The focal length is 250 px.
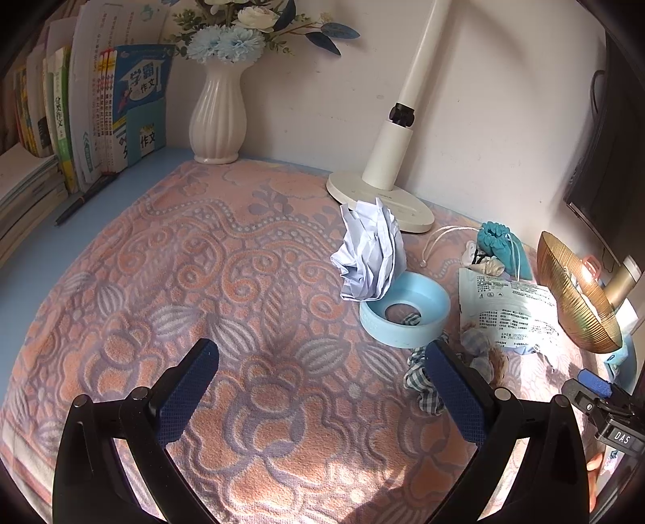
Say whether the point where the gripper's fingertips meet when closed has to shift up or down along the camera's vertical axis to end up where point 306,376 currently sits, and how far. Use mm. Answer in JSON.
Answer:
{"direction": "down", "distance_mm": 30}

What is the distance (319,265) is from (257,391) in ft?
0.39

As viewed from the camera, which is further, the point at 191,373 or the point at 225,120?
the point at 225,120

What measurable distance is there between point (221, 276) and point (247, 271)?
0.02 meters

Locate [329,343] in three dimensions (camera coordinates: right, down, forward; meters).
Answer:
(0.007, 0.049, 0.159)

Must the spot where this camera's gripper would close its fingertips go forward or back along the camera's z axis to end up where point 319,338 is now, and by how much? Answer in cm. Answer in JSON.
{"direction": "forward", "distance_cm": 2.9}

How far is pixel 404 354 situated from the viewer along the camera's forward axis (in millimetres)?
168

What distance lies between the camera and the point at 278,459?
99mm

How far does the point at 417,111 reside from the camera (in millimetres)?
327

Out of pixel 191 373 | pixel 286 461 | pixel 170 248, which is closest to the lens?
pixel 191 373

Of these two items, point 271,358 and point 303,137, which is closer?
point 271,358

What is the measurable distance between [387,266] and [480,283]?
5.10 inches

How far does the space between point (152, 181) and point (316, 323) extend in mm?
295

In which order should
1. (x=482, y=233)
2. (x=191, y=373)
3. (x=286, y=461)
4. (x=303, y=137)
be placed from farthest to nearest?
1. (x=303, y=137)
2. (x=482, y=233)
3. (x=286, y=461)
4. (x=191, y=373)

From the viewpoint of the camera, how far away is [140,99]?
249 mm

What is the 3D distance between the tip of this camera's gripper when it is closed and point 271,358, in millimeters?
36

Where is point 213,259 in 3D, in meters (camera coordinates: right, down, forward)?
(-0.084, -0.007, 0.183)

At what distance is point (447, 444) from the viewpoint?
117 millimetres

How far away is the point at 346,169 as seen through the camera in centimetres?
41.2

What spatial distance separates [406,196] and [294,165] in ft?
0.64

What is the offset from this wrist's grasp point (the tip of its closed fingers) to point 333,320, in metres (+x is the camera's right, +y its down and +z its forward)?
(0.010, 0.002, 0.043)

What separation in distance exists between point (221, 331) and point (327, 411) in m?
0.08

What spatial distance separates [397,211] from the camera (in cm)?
28.8

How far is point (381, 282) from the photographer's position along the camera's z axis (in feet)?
0.50

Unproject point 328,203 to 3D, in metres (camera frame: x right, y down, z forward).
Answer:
(0.011, -0.078, 0.289)

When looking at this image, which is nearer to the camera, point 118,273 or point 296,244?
point 118,273

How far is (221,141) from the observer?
0.31m
